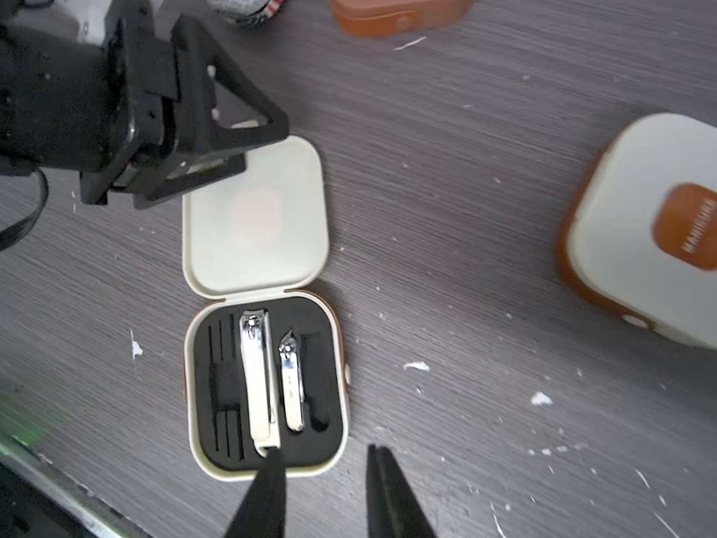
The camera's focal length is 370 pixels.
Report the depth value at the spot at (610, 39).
24.5 cm
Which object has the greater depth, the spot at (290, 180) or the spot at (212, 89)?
The spot at (290, 180)
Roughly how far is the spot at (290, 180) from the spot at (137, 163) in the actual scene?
11.0 cm
